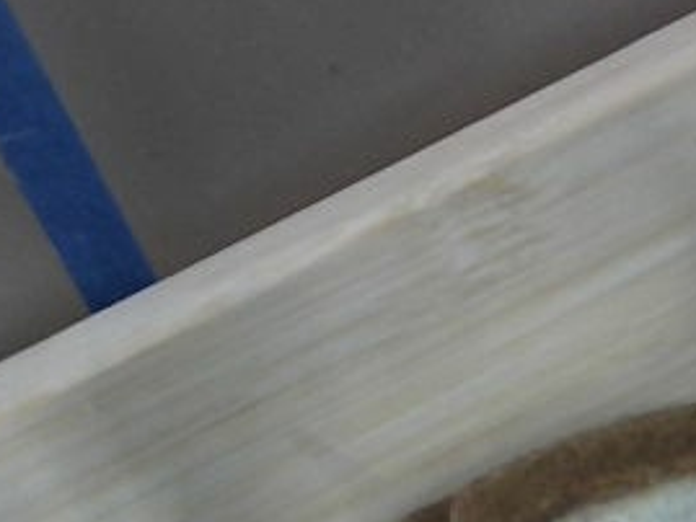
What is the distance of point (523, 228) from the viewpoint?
0.507 feet

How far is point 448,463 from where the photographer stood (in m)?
0.16

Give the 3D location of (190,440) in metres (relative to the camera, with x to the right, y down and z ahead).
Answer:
(-0.020, 0.023, 0.153)

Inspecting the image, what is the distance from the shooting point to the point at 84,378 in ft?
0.48

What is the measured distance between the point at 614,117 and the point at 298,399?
0.05 m

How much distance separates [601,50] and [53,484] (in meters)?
0.09

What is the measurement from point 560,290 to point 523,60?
0.03 meters

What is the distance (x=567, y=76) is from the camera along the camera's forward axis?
0.17 metres

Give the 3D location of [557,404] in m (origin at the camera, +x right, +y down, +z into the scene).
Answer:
(0.028, 0.019, 0.163)

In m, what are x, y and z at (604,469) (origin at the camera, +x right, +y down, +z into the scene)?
(0.034, 0.027, 0.158)

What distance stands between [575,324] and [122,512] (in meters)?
0.06

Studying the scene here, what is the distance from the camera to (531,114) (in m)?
0.16

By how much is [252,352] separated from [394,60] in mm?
43

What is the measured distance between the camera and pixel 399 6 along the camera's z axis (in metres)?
0.16

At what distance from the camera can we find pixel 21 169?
0.15 metres

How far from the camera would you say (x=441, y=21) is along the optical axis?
6.28 inches

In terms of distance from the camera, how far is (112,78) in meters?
0.15

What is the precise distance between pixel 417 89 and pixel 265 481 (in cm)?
5.6
